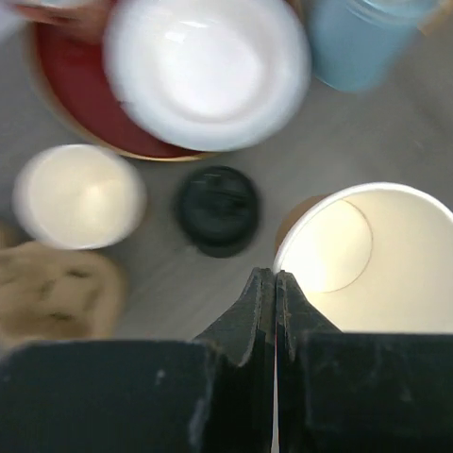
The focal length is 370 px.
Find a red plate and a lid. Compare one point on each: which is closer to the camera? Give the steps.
Red plate: at (70, 75), depth ~ 42.6 cm
Lid: at (217, 207), depth ~ 37.7 cm
Depths: 37.7 < 42.6
Answer: lid
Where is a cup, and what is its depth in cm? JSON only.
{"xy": [378, 254], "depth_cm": 21.2}
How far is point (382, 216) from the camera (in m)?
0.198
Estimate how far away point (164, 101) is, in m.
0.401
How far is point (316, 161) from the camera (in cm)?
45.7
